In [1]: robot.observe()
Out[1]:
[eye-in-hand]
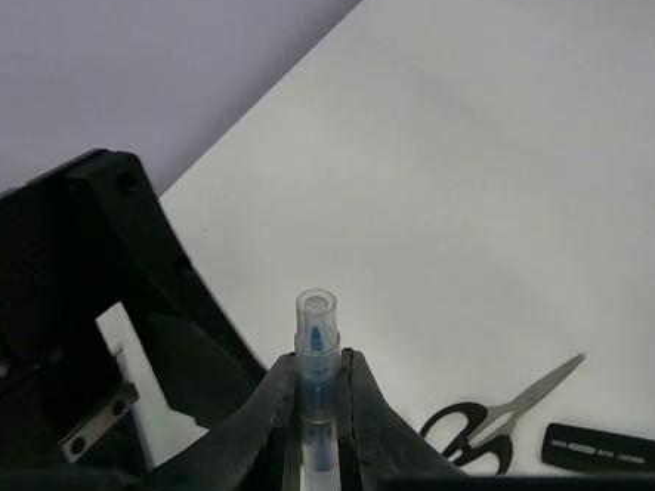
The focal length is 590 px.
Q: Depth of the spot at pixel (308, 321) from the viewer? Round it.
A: I'd say 12 cm.
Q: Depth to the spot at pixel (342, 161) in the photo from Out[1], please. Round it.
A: The camera is 54 cm from the spot at pixel (342, 161) in the photo from Out[1].
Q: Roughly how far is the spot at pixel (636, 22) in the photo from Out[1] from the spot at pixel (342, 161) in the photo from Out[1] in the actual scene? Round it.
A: Around 26 cm.
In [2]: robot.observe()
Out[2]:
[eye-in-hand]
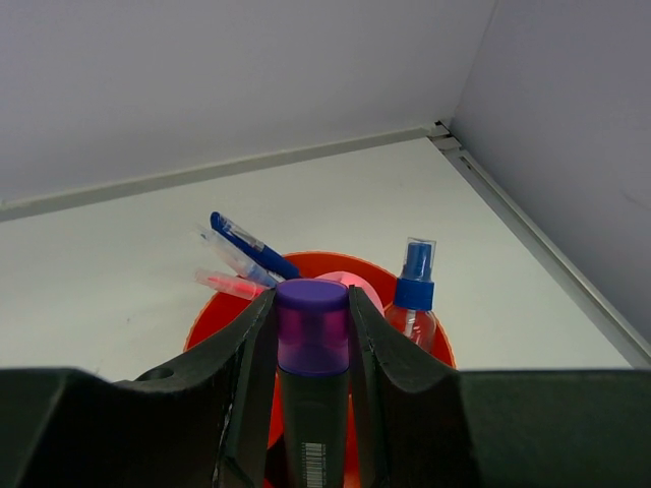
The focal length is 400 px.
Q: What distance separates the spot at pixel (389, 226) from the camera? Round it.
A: Roughly 42 cm.
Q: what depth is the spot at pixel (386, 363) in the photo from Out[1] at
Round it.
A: 41 cm or so.
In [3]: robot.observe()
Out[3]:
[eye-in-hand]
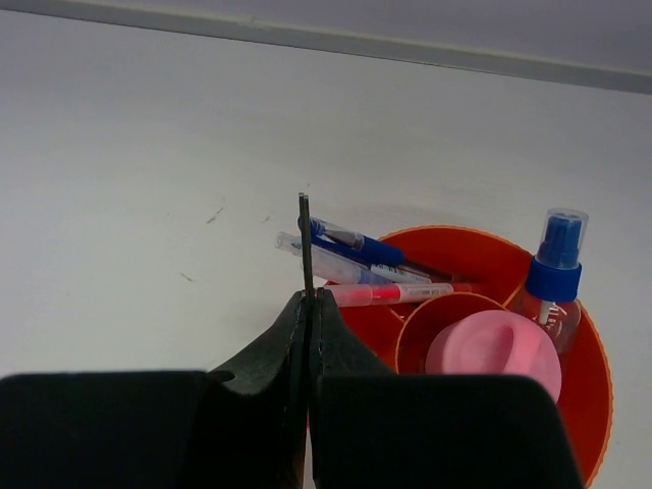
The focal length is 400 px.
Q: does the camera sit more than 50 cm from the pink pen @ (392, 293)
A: No.
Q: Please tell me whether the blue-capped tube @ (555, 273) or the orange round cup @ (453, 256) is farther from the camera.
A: That's the orange round cup.
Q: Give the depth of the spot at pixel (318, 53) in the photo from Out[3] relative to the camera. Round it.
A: 39 cm or so.
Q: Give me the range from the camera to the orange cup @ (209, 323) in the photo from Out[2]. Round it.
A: 23 cm from the camera.
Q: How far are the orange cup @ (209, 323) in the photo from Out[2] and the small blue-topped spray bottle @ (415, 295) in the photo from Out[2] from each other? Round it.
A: ~12 cm
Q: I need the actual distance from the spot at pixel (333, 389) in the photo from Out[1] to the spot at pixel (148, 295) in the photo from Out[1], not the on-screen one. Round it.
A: Looks like 9 cm.
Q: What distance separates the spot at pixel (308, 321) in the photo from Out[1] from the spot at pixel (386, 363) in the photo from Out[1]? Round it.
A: Somewhere around 30 cm.
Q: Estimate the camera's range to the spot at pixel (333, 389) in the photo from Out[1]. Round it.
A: Somewhere near 12 cm.
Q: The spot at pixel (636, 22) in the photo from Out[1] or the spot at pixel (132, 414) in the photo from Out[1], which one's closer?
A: The closer one is the spot at pixel (636, 22) in the photo from Out[1].
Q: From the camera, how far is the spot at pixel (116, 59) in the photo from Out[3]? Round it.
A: I'd say 40 cm.
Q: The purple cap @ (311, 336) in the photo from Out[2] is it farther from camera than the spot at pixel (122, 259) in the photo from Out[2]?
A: No.
